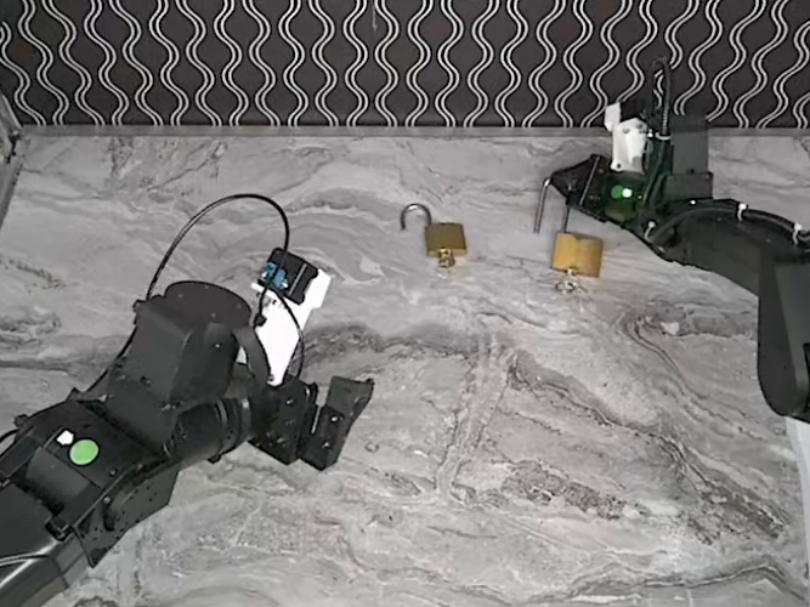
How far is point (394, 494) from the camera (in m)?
0.91
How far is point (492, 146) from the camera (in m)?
1.22
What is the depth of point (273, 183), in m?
1.18
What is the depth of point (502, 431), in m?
0.96
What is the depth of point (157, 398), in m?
0.55
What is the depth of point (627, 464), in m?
0.94
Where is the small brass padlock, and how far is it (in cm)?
(443, 242), 111.0 cm
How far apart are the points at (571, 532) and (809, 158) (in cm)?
62.9
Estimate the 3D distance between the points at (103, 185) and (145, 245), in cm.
12.5
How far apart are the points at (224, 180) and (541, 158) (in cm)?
41.9
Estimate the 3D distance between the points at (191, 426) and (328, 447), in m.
0.12
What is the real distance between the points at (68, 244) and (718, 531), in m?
0.80
